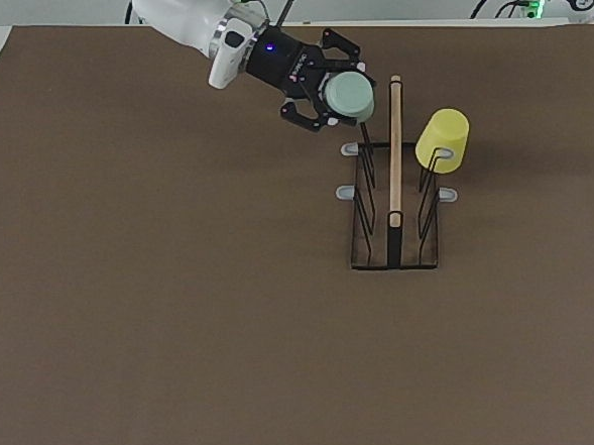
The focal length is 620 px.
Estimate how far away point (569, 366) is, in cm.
86.3
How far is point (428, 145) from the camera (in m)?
0.937
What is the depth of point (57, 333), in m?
0.877
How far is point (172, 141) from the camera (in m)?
1.071
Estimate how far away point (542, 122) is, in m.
1.113
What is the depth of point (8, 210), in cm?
98.7
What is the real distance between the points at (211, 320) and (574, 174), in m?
0.624
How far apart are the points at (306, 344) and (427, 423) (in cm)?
19.7
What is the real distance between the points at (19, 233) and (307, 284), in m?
0.460
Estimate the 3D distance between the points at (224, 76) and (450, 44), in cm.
54.7
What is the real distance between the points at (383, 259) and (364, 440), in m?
0.252
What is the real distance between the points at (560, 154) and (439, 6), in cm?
108.4
